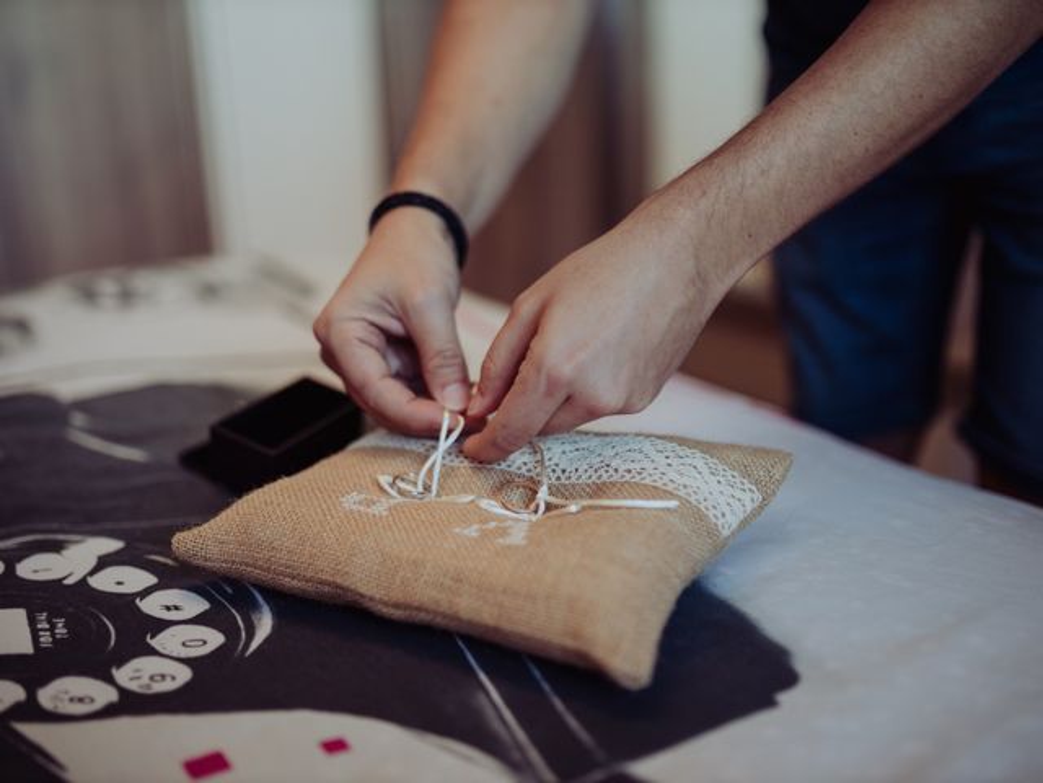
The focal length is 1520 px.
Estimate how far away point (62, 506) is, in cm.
67.3
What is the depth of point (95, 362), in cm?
86.7
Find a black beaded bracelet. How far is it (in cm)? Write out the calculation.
Position in the image: (432, 207)
Edges: (383, 198), (466, 235)
Size in pixels = √((466 - 383)² + (235 - 198)²) = 91 px
Real size ≈ 4.3 cm
Distance from the camera = focal length · real size / size in pixels = 1520 · 4.3 / 91 = 71.8 cm
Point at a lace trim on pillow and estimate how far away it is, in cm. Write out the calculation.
Position in the image: (613, 467)
Edges: (356, 441), (760, 493)
Size in pixels = √((760 - 356)² + (493 - 441)²) = 407 px
Real size ≈ 15.8 cm
Distance from the camera = focal length · real size / size in pixels = 1520 · 15.8 / 407 = 59.0 cm
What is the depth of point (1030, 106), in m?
0.72
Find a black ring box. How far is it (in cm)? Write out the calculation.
Position in the image: (276, 436)
Edges: (189, 468), (354, 405)
Size in pixels = √((354 - 189)² + (468 - 405)²) = 177 px
Real size ≈ 8.1 cm
Distance from the camera = focal length · real size / size in pixels = 1520 · 8.1 / 177 = 69.6 cm
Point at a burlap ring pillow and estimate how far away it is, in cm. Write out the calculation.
Position in the image: (497, 545)
Edges: (175, 545), (771, 496)
Size in pixels = √((771 - 175)² + (545 - 496)²) = 598 px
Real size ≈ 22.0 cm
Distance from the camera = focal length · real size / size in pixels = 1520 · 22.0 / 598 = 55.9 cm
